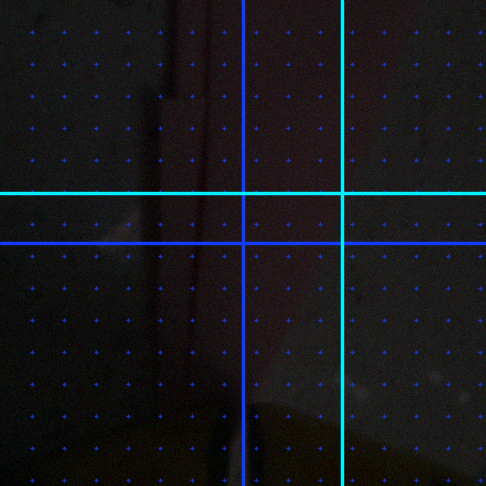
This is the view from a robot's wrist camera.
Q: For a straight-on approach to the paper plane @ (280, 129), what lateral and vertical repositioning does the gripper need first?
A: 0.3 in right and 2.1 in up to line up with the paper plane @ (280, 129).
